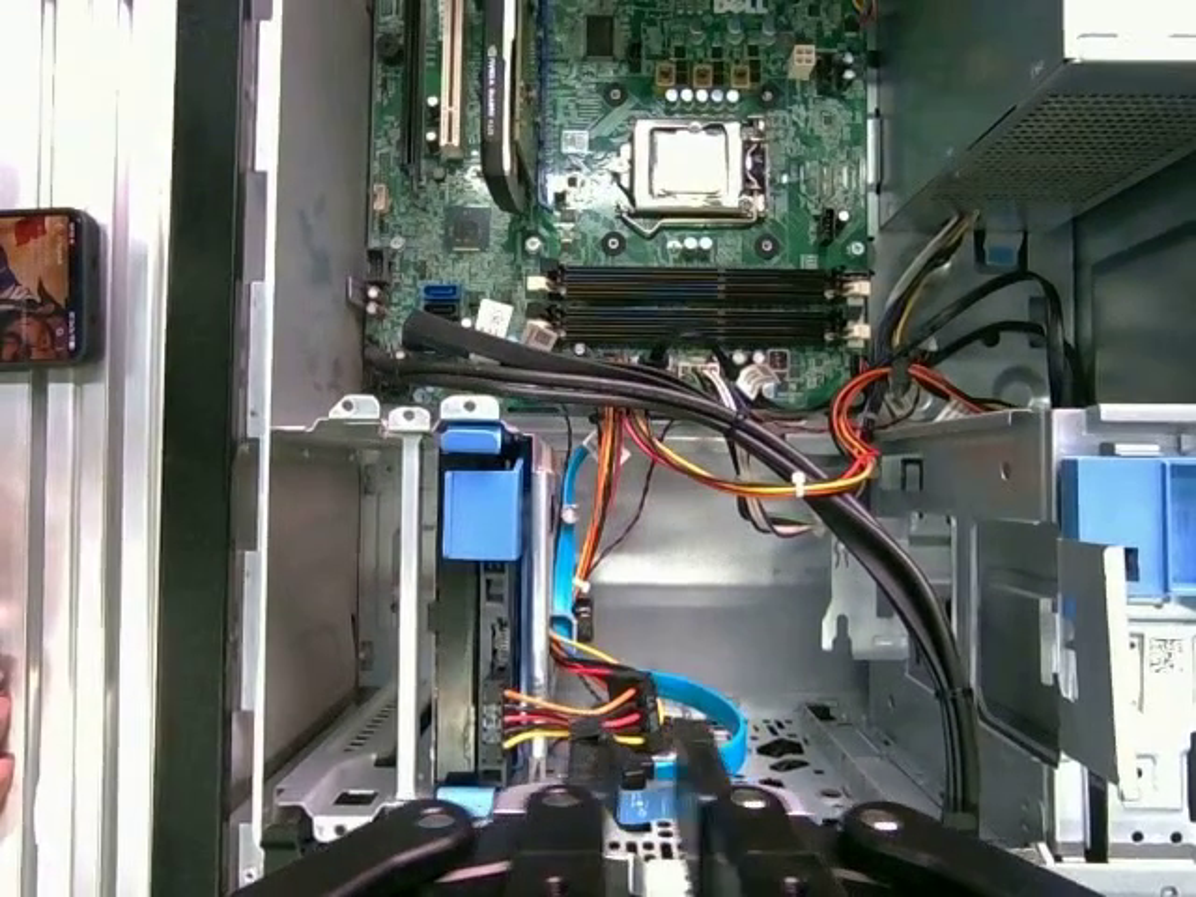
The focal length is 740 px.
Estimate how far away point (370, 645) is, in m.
0.367
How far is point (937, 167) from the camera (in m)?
0.306
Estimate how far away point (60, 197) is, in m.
0.377
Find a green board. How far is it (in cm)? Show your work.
Position in the image: (617, 64)
Endpoints: (372, 174), (864, 168)
Size in pixels = √((864 - 372)² + (174 - 168)²) = 492 px
True size ≈ 24.1 cm
Distance from the camera = focal length × true size / size in pixels = 740 × 24.1 / 492 = 36.2 cm
